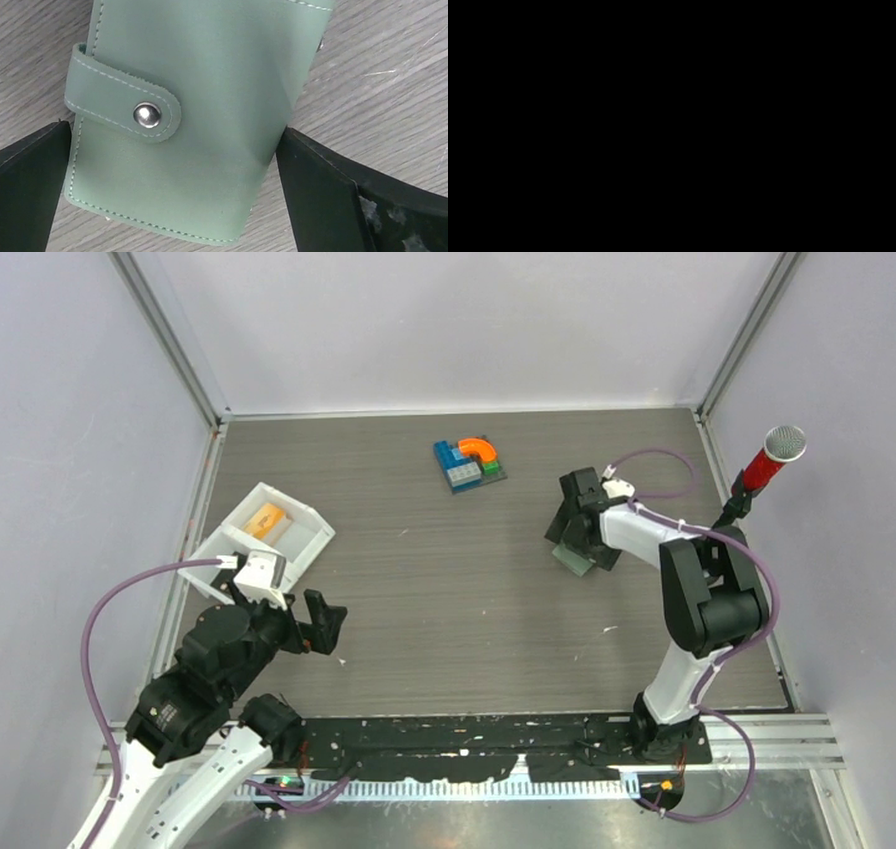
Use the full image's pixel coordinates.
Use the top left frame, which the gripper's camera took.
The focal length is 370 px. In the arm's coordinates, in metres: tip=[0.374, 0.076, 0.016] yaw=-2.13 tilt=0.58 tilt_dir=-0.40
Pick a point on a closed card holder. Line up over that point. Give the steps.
Closed card holder: at (197, 93)
Going straight down, the gripper lands at: (168, 135)
Offset right in the image ~ 0.012 m
Offset up in the image ~ 0.023 m
Image right, in the arm's axes = (cos(yaw), sin(yaw)) = (cos(-2.13), sin(-2.13)) = (-0.531, -0.848)
Image up, in the arm's axes = (-sin(yaw), cos(yaw)) = (0.848, -0.531)
Move = offset right * image right + offset up * image up = 0.012 * (-0.531, -0.848) + 0.023 * (0.848, -0.531) = (0.013, -0.022) m
New position = tip + move = (0.374, 0.076) + (0.013, -0.022) = (0.387, 0.054) m
Distance to move = sqrt(0.013**2 + (-0.022)**2) = 0.026 m
Lined up before moving (within 0.02 m)? 0.026 >= 0.02, so no
